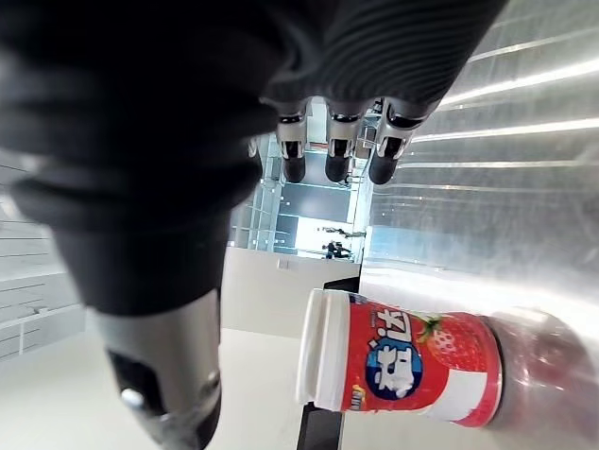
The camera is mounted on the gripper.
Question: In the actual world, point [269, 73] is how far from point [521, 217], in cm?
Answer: 13.3

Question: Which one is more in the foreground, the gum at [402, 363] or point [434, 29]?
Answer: point [434, 29]

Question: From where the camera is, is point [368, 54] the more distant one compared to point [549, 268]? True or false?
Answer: false

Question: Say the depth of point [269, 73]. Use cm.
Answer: 5.5

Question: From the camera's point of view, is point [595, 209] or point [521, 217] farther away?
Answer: point [521, 217]

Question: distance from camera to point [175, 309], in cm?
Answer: 5.6

